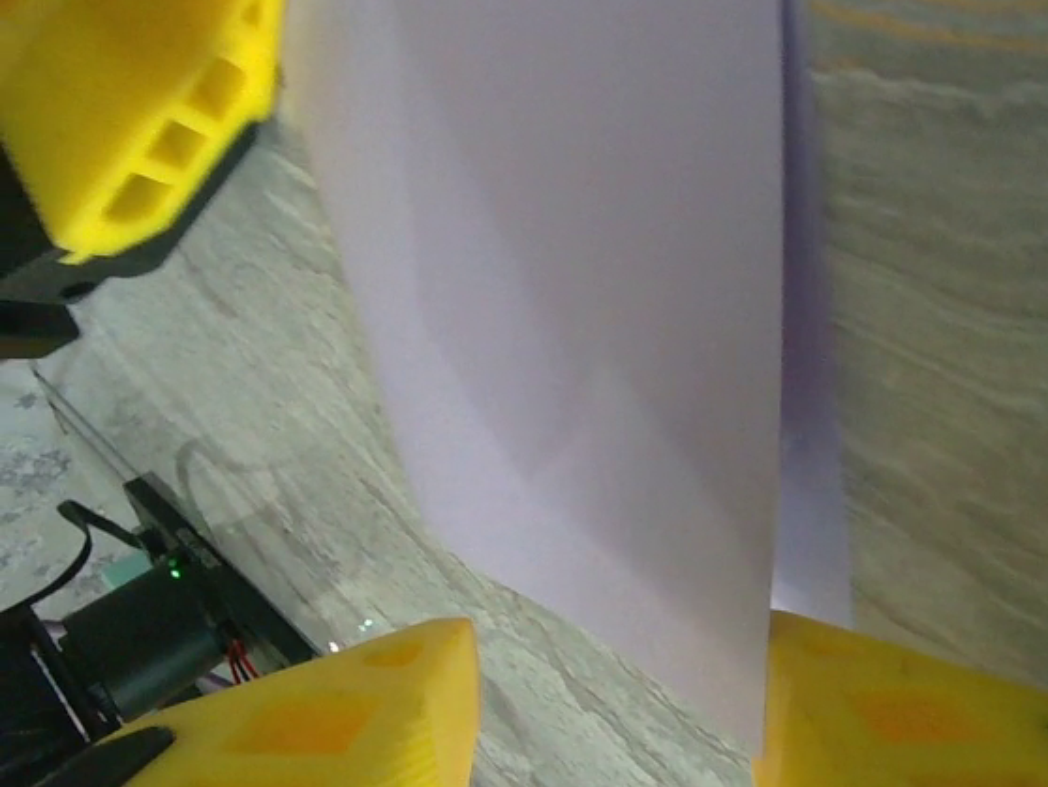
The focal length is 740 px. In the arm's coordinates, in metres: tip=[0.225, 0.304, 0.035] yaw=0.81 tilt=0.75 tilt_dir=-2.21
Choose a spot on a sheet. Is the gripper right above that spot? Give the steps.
Sheet: pixel (566, 201)
Going straight down, the gripper lands at: (705, 562)
Gap right in the image ≈ -0.024 m
Gap up in the image ≈ 0.049 m
Image right, in the arm's axes = (cos(yaw), sin(yaw)) = (cos(0.81), sin(0.81)) = (0.689, 0.724)
Image up, in the arm's axes = (-sin(yaw), cos(yaw)) = (-0.724, 0.689)
Move = gap right × image right + gap up × image up = -0.024 × (0.689, 0.724) + 0.049 × (-0.724, 0.689) = (-0.052, 0.016) m
New position = tip + move = (0.225, 0.304) + (-0.052, 0.016) = (0.173, 0.320) m
Distance to move = √((-0.052)² + 0.016²) = 0.054 m
Lined up (within 0.02 m)? 0.054 ≥ 0.02, so no
